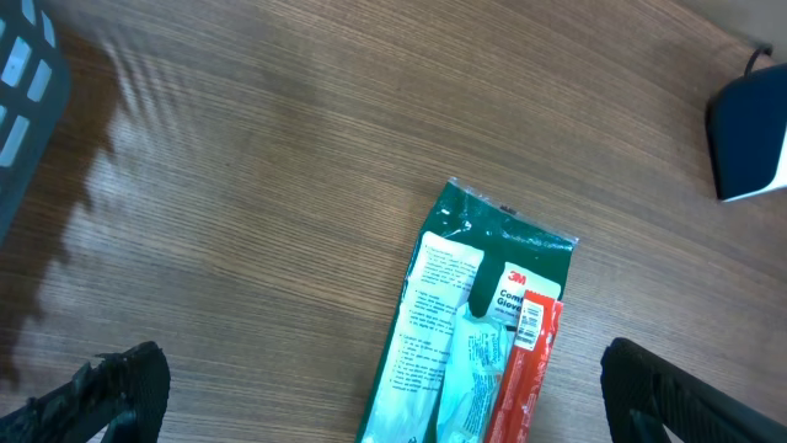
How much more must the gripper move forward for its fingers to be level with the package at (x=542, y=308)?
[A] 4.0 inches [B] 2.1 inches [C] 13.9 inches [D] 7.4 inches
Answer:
D
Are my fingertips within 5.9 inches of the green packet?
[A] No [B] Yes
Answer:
A
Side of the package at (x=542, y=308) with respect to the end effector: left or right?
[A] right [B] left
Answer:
A
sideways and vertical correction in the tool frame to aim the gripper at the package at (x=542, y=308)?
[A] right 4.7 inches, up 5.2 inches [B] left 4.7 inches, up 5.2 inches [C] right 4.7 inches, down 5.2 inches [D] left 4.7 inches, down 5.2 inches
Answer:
C
